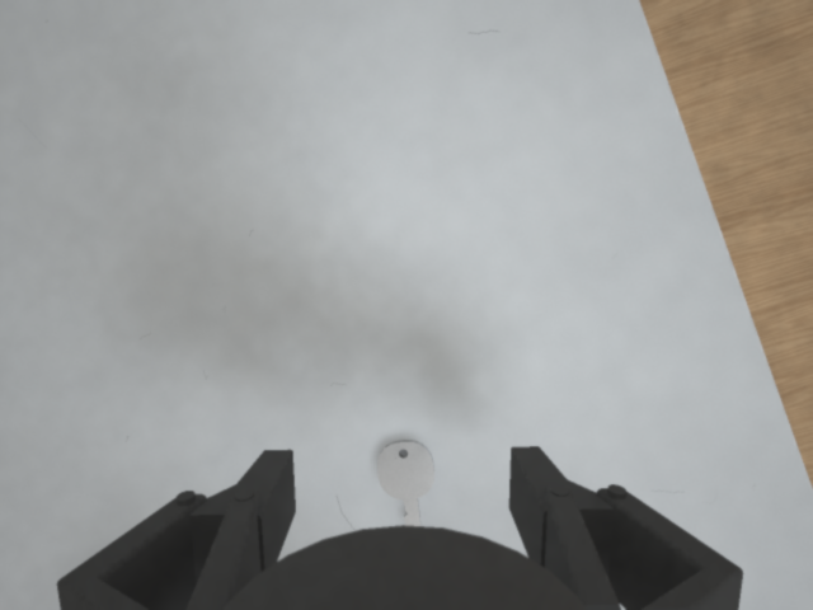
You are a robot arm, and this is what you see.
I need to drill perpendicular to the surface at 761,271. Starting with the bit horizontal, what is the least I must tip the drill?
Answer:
~90 deg
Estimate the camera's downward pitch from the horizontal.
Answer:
~83 deg
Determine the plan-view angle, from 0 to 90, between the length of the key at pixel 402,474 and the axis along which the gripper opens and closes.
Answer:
~84 deg
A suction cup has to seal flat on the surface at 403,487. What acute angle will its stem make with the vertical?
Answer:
~0 deg
